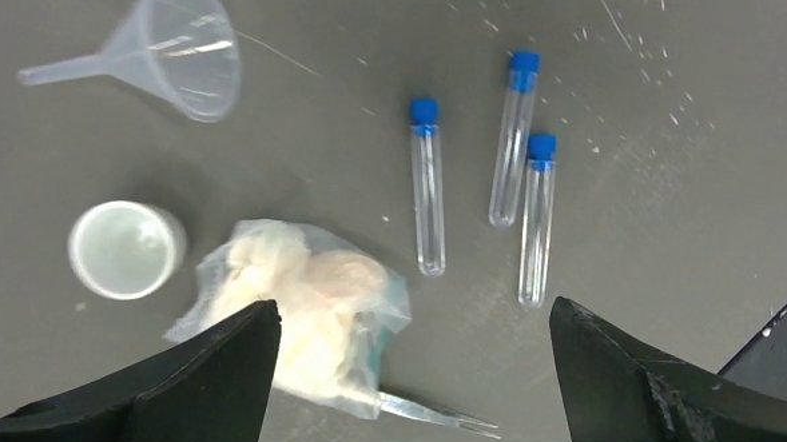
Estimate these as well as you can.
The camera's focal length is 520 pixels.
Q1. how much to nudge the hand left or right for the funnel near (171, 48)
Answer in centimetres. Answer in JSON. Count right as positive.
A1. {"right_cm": -10.1}

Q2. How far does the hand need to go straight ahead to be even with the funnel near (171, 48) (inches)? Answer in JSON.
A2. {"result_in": 4.7}

